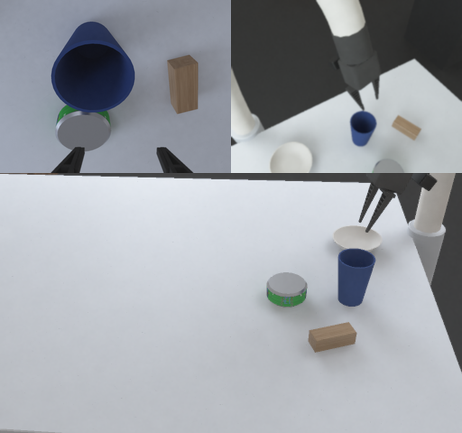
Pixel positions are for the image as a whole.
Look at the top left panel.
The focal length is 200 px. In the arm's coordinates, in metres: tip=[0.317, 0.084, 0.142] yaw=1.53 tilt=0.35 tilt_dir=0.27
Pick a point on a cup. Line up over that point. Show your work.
Cup: pixel (92, 70)
Where the gripper would land: (102, 43)
Gap right in the picture ≈ -0.014 m
Gap up in the picture ≈ -0.025 m
Picture right, in the arm's axes = (cos(yaw), sin(yaw)) = (cos(1.53), sin(1.53)) = (0.041, 0.999)
Picture up, in the arm's axes = (-sin(yaw), cos(yaw)) = (-0.999, 0.041)
Move = gap right × picture right + gap up × picture up = -0.014 × (0.041, 0.999) + (-0.025) × (-0.999, 0.041) = (0.024, -0.015) m
Goal = tip + move = (0.317, 0.084) + (0.024, -0.015) = (0.341, 0.069) m
Length of the move = √(0.024² + (-0.015)²) = 0.028 m
Lined up to begin with (within 0.02 m)? 0.028 ≥ 0.02, so no
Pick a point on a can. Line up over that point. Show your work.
Can: pixel (82, 128)
Where the gripper would land: (102, 43)
Gap right in the picture ≈ -0.035 m
Gap up in the picture ≈ -0.121 m
Picture right, in the arm's axes = (cos(yaw), sin(yaw)) = (cos(1.53), sin(1.53)) = (0.041, 0.999)
Picture up, in the arm's axes = (-sin(yaw), cos(yaw)) = (-0.999, 0.041)
Move = gap right × picture right + gap up × picture up = -0.035 × (0.041, 0.999) + (-0.121) × (-0.999, 0.041) = (0.119, -0.040) m
Goal = tip + move = (0.317, 0.084) + (0.119, -0.040) = (0.436, 0.044) m
Length of the move = √(0.119² + (-0.040)²) = 0.126 m
Lined up to begin with (within 0.02 m)? 0.126 ≥ 0.02, so no
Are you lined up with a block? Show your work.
Block: pixel (183, 83)
Where the gripper would land: (102, 43)
Gap right in the picture ≈ 0.111 m
Gap up in the picture ≈ -0.054 m
Picture right, in the arm's axes = (cos(yaw), sin(yaw)) = (cos(1.53), sin(1.53)) = (0.041, 0.999)
Picture up, in the arm's axes = (-sin(yaw), cos(yaw)) = (-0.999, 0.041)
Move = gap right × picture right + gap up × picture up = 0.111 × (0.041, 0.999) + (-0.054) × (-0.999, 0.041) = (0.058, 0.109) m
Goal = tip + move = (0.317, 0.084) + (0.058, 0.109) = (0.375, 0.193) m
Length of the move = √(0.058² + 0.109²) = 0.123 m
Lined up (within 0.02 m)? 0.123 ≥ 0.02, so no
